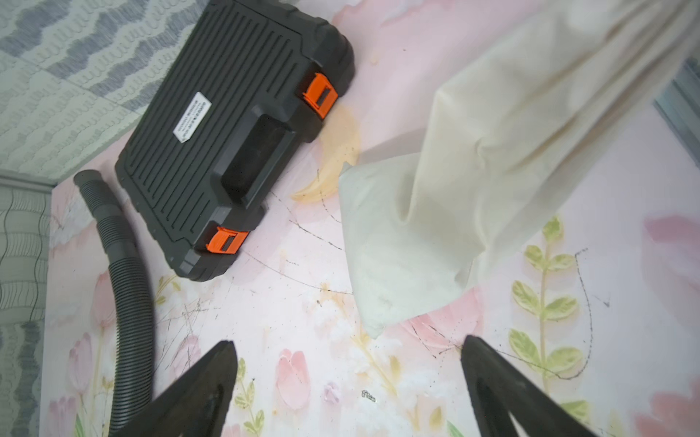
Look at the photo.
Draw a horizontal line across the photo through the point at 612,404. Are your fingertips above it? Yes.
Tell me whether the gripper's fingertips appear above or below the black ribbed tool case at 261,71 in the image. In the image, the gripper's fingertips are below the black ribbed tool case at 261,71.
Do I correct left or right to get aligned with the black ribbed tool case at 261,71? Left, judging by the image.
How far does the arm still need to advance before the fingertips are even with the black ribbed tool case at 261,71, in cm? It's 30 cm.
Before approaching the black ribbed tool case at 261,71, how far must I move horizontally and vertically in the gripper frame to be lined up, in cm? It's 12 cm left and 10 cm up in the gripper's frame.
